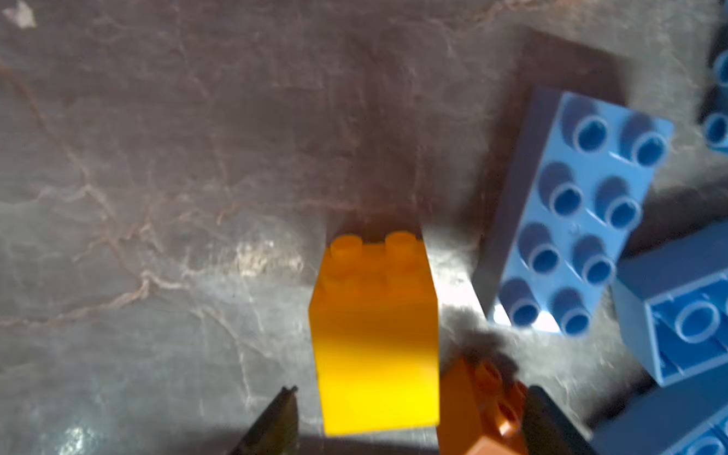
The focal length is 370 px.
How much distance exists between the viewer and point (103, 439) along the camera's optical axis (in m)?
0.154

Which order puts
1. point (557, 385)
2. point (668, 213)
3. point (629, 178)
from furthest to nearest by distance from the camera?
point (557, 385) > point (668, 213) > point (629, 178)

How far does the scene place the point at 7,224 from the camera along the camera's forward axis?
0.122 metres

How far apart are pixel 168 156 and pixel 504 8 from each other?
10.1 centimetres

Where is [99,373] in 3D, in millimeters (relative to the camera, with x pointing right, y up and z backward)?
(-88, -46, -142)

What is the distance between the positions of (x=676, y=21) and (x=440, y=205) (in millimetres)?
83

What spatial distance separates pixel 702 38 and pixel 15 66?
18.7 centimetres

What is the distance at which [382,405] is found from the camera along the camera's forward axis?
0.103 metres

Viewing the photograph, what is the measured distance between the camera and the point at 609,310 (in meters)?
0.127

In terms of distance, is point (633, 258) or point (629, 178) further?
point (633, 258)

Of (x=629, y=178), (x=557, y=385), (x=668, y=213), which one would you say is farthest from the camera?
(x=557, y=385)

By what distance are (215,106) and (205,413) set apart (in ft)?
0.342

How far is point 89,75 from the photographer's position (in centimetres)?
10.4

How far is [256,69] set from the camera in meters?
0.101

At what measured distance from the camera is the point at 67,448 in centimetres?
15.5

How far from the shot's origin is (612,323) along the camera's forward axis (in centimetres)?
13.0

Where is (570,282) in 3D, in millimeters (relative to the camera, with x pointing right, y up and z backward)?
(60, -15, -102)

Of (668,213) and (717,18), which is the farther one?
(668,213)

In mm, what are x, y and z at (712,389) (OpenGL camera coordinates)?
(123, -53, -118)

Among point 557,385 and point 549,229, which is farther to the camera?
point 557,385

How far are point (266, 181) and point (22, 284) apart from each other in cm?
8.2

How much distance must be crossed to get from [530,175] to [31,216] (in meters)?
0.143

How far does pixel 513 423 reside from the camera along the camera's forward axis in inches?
4.50
